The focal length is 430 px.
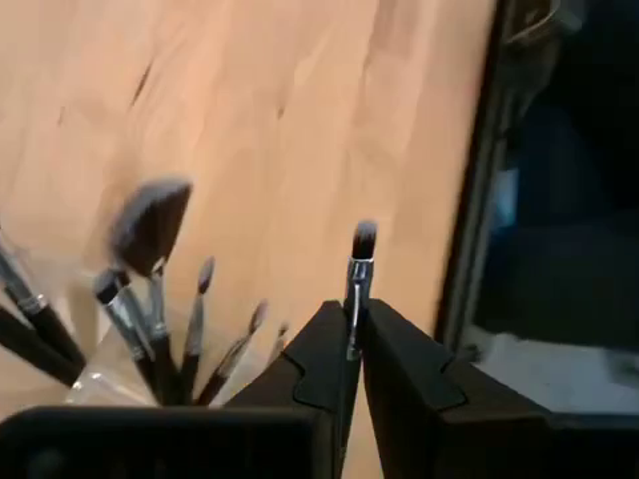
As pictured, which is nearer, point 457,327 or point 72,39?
point 72,39

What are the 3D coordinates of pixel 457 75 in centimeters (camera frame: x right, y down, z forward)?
(10.7, -12.8, 34.3)

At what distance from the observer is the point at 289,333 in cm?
28.4

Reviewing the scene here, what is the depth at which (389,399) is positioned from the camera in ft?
0.253

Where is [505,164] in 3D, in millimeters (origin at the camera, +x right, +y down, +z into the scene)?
(146, -59, 346)

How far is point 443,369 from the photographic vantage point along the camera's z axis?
7.0 centimetres

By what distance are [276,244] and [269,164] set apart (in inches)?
2.11

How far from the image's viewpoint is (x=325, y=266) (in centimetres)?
29.6

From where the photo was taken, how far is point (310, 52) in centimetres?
30.3

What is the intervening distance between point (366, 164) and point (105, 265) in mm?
185

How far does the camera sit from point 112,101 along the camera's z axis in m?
0.259

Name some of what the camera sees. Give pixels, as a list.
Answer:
- silver ferrule (356, 296)

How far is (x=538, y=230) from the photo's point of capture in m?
0.358

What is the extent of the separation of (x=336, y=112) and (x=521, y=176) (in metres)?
0.160

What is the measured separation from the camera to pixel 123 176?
25.8cm

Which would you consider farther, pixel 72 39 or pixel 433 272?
pixel 433 272

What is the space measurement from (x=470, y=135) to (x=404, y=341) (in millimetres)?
299

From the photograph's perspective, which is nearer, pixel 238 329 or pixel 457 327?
pixel 238 329
